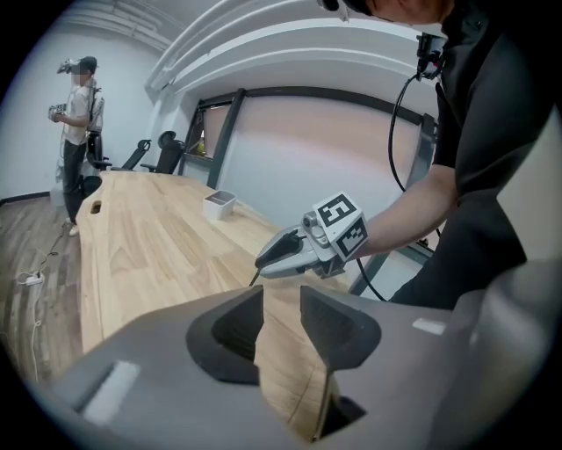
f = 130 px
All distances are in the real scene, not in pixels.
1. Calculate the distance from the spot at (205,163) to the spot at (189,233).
1546 mm
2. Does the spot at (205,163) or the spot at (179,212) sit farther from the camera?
the spot at (205,163)
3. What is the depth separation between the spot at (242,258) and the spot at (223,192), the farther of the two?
237 mm
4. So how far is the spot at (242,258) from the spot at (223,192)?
367 mm
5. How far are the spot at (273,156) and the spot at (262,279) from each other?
1082 mm
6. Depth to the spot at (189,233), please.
338 mm
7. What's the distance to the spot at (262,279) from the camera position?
290 mm
